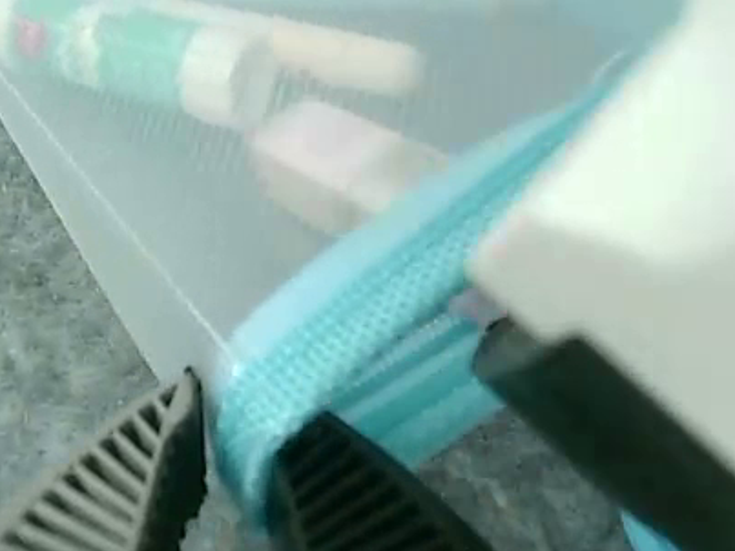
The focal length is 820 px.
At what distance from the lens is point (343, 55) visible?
0.193m

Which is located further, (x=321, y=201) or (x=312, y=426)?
(x=321, y=201)

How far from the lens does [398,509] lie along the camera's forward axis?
0.291ft

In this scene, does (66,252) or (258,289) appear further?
(66,252)

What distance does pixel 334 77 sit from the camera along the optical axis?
188 millimetres

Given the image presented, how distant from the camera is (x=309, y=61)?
7.49 inches

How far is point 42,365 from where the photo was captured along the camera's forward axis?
0.175 m

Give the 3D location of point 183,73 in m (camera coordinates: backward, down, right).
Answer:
(-0.182, -0.045, -0.041)

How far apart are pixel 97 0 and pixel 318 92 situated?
0.057 m

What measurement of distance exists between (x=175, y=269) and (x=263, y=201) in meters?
0.024

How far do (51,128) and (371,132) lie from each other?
69mm

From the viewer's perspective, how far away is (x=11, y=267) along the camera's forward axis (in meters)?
0.182

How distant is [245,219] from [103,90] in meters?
0.047

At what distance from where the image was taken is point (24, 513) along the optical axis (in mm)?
84

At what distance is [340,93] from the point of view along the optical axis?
18.6cm

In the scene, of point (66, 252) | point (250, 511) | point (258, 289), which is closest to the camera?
point (250, 511)

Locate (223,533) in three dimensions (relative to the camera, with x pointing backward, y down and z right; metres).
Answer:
(-0.165, 0.053, -0.029)

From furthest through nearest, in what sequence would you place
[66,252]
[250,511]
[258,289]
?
[66,252] > [258,289] > [250,511]

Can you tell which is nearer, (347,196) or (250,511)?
(250,511)

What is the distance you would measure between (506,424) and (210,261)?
72 millimetres

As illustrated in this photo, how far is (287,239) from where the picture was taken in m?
0.160

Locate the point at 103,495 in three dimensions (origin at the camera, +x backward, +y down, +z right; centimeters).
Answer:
(-8.7, 2.4, -2.9)

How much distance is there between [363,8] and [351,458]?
13.7cm
